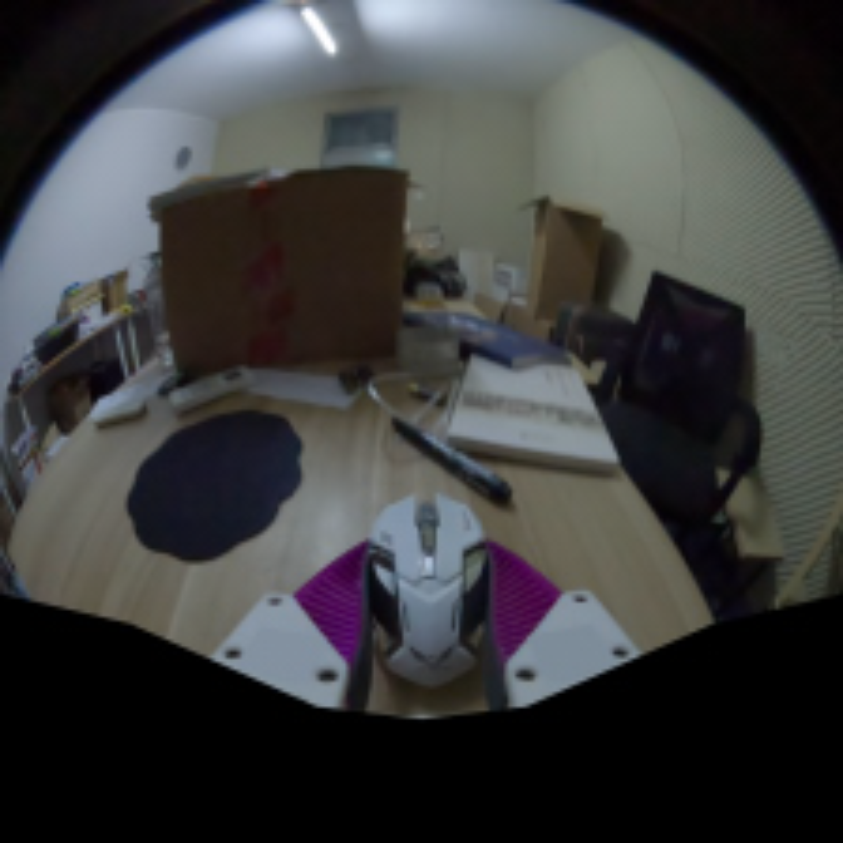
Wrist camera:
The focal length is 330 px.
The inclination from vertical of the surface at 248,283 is 1 degree.
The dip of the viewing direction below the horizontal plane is 32 degrees.
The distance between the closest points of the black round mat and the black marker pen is 98 mm.
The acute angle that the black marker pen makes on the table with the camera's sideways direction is 49 degrees.
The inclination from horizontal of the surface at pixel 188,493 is 0 degrees.
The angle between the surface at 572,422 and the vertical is 89 degrees.
